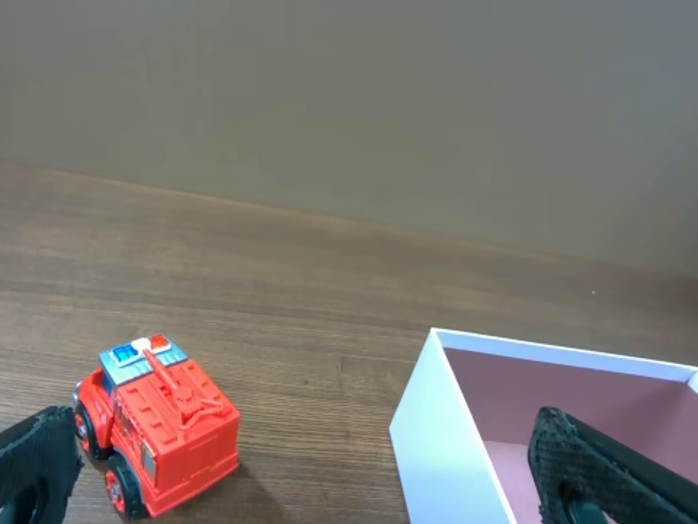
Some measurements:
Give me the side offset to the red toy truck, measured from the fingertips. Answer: 6.2 cm left
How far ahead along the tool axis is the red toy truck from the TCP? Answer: about 8.0 cm
